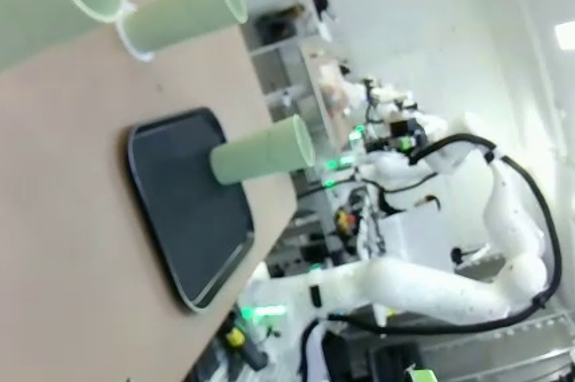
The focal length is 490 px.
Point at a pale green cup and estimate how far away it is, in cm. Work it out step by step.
Location: (281, 148)
Opposite edges: (212, 171), (310, 138)
Span in pixels = sqrt((310 - 212)^2 + (171 - 138)^2) = 103 px
Physical span: about 17.2 cm
Depth = focal length * physical span / span in pixels = 490 * 17.2 / 103 = 81.8 cm
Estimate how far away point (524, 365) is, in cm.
391.0
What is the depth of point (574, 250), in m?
3.92
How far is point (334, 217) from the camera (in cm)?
254.2
